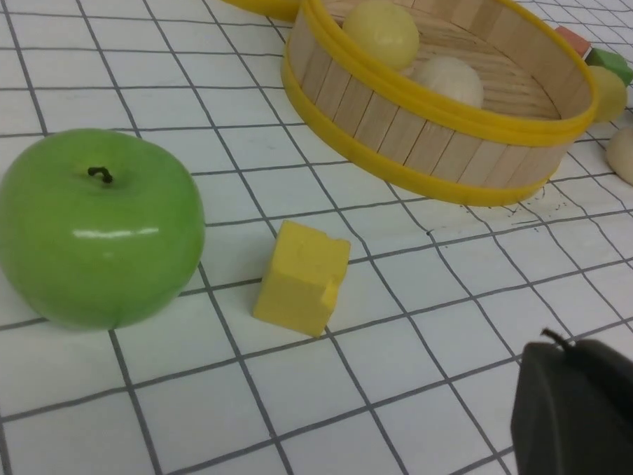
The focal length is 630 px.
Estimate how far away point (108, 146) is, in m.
0.245
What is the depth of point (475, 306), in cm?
34.9
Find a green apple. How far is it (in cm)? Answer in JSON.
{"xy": [99, 207], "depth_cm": 22.4}
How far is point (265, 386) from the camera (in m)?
0.272
